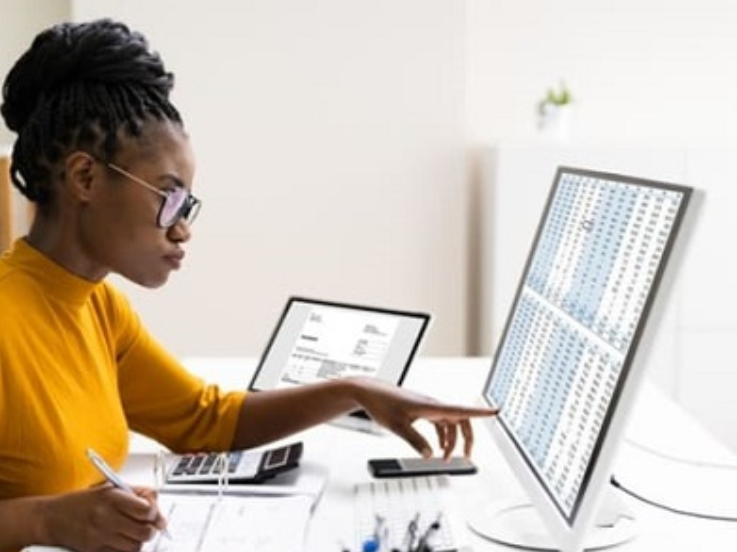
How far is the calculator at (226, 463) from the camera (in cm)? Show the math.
Edges: (164, 476), (301, 459)
Physical size across the view ≈ 18.5 cm
Size in pixels = √((301 − 164)² + (476 − 459)²) = 138 px
Focal length ≈ 1170 px
Depth = focal length × physical size ÷ size in pixels = 1170 × 18.5 ÷ 138 = 156.8 cm
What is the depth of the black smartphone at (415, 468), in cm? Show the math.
Edges: (368, 469), (476, 465)
Physical size across the view ≈ 14.6 cm
Size in pixels = √((476 − 368)² + (469 − 465)²) = 108 px
Depth = focal length × physical size ÷ size in pixels = 1170 × 14.6 ÷ 108 = 158.2 cm
